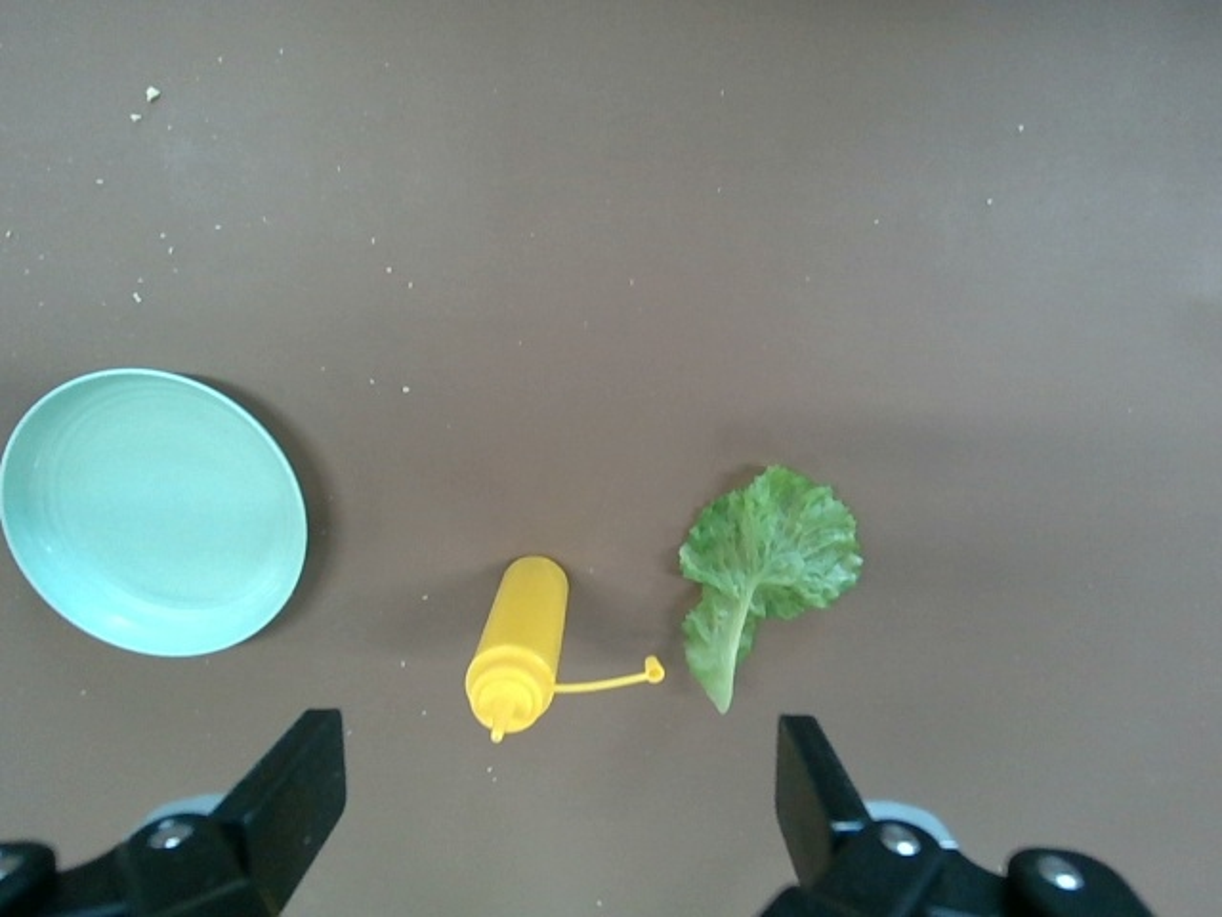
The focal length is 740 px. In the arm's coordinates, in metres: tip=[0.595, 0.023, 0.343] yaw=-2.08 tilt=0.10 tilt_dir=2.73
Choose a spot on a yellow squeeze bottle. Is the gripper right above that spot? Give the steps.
Yellow squeeze bottle: at (510, 673)
Where the gripper would land: (589, 440)
Error right in the picture ~ -0.040 m
Error up in the picture ~ -0.094 m
Picture right, in the arm's axes = (cos(yaw), sin(yaw)) = (cos(-2.08), sin(-2.08)) = (-0.487, -0.873)
Picture up, in the arm's axes = (-sin(yaw), cos(yaw)) = (0.873, -0.487)
Move = error right * picture right + error up * picture up = -0.040 * (-0.487, -0.873) + (-0.094) * (0.873, -0.487) = (-0.063, 0.081) m
Target = tip + move = (0.595, 0.023) + (-0.063, 0.081) = (0.532, 0.104) m
Distance to move = sqrt((-0.063)**2 + 0.081**2) = 0.103 m
Lined up (within 0.02 m)? 0.103 >= 0.02, so no
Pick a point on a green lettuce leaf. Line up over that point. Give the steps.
Green lettuce leaf: at (770, 549)
Where the gripper would land: (589, 440)
Error right in the picture ~ 0.121 m
Error up in the picture ~ -0.073 m
Picture right, in the arm's axes = (cos(yaw), sin(yaw)) = (cos(-2.08), sin(-2.08)) = (-0.487, -0.873)
Picture up, in the arm's axes = (-sin(yaw), cos(yaw)) = (0.873, -0.487)
Move = error right * picture right + error up * picture up = 0.121 * (-0.487, -0.873) + (-0.073) * (0.873, -0.487) = (-0.123, -0.070) m
Target = tip + move = (0.595, 0.023) + (-0.123, -0.070) = (0.472, -0.047) m
Distance to move = sqrt((-0.123)**2 + (-0.070)**2) = 0.142 m
Lined up before moving (within 0.02 m)? 0.142 >= 0.02, so no
